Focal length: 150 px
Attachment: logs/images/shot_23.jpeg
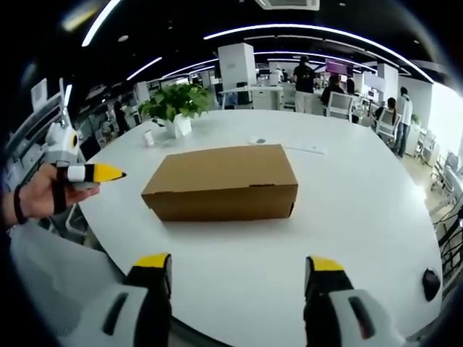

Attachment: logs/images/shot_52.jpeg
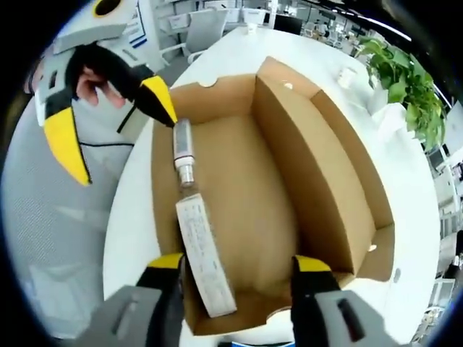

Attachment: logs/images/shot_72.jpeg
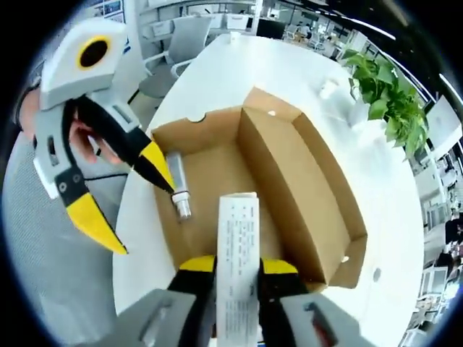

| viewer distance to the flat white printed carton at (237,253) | 0.09 m. |
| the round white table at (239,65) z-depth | 0.47 m. |
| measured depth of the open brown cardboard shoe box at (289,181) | 0.19 m. |
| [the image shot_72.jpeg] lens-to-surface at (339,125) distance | 0.39 m. |
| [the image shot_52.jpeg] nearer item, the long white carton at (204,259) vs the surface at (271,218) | The long white carton at (204,259). |
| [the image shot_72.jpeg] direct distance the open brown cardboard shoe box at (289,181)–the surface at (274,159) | 0.03 m. |
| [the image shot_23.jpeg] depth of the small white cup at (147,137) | 0.71 m. |
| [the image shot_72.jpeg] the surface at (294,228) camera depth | 0.19 m. |
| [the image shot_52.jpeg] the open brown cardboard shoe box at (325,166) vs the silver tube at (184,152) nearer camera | The open brown cardboard shoe box. |
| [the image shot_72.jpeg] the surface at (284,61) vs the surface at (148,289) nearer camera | The surface at (148,289). |
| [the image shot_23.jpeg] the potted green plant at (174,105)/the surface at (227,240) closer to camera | The surface at (227,240). |
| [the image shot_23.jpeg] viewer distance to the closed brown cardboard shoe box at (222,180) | 0.26 m. |
